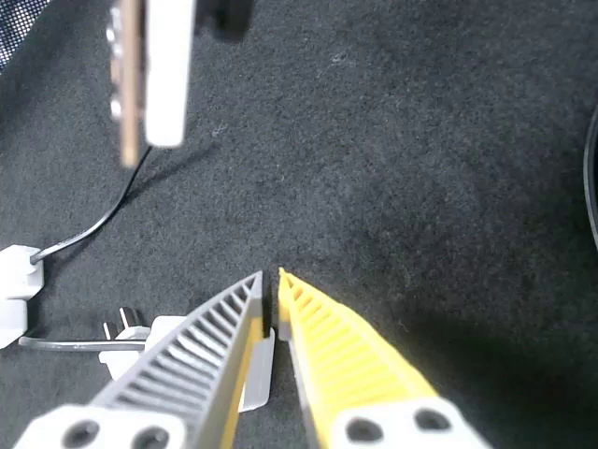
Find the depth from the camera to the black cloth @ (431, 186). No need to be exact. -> 15 centimetres
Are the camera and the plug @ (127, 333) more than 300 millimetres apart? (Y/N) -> N
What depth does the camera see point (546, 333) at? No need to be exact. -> 12 centimetres
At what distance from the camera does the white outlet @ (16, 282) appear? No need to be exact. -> 25 centimetres
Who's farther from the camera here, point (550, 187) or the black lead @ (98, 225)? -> the black lead @ (98, 225)
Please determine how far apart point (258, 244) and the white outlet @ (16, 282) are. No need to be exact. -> 16 centimetres
